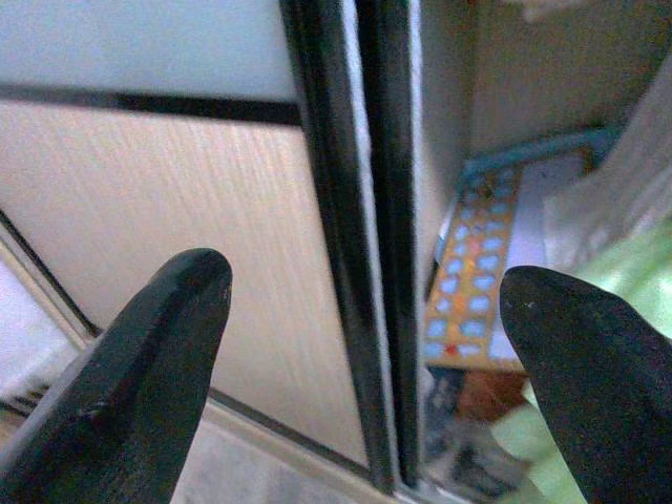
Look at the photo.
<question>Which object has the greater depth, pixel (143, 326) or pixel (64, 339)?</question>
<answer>pixel (64, 339)</answer>
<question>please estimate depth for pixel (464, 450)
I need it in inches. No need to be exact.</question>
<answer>26</answer>
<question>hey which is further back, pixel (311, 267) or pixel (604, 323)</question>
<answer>pixel (311, 267)</answer>
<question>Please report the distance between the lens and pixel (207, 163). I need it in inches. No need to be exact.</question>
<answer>16</answer>
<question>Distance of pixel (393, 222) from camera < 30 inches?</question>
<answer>yes</answer>
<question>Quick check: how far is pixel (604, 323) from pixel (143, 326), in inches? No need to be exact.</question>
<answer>3</answer>
